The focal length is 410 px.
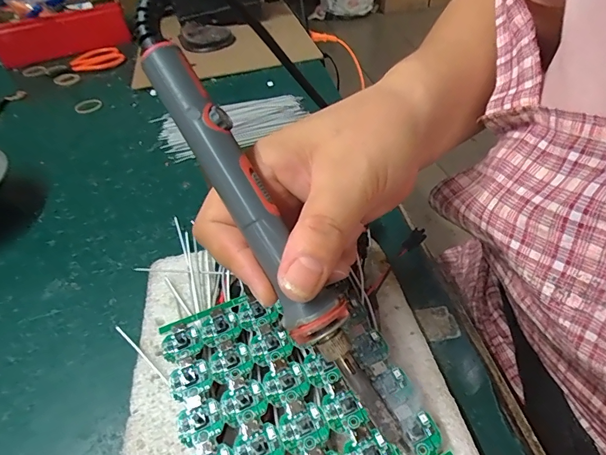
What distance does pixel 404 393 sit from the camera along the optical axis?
0.19 m

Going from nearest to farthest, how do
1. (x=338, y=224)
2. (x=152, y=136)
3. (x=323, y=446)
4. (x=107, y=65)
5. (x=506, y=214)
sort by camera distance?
(x=338, y=224), (x=323, y=446), (x=506, y=214), (x=152, y=136), (x=107, y=65)

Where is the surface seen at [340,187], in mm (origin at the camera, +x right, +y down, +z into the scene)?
(15, -16, 168)

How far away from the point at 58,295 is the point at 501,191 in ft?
0.96

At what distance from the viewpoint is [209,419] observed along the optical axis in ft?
0.63

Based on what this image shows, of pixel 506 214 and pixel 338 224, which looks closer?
pixel 338 224

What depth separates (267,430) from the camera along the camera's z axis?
7.35 inches

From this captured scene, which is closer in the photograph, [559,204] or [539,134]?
[559,204]

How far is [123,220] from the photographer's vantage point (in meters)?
0.35

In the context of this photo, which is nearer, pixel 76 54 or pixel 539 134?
pixel 539 134

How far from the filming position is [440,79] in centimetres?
22.5

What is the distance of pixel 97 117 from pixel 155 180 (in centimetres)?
19.0

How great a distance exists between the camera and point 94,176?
400 mm

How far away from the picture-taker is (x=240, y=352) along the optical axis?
0.703 ft

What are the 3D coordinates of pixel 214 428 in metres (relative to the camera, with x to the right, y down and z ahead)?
(-0.041, 0.092, 0.190)

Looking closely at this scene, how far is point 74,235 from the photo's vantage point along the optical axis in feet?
1.11

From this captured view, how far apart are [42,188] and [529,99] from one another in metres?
0.40

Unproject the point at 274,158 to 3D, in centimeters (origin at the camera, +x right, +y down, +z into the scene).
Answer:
(-1.3, -3.1, 18.3)

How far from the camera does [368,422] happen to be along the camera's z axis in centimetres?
18.5

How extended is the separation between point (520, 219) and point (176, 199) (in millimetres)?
274

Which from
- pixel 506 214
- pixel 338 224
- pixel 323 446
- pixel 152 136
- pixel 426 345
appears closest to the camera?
pixel 338 224

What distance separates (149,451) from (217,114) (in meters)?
0.16

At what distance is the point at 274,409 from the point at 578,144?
7.37 inches
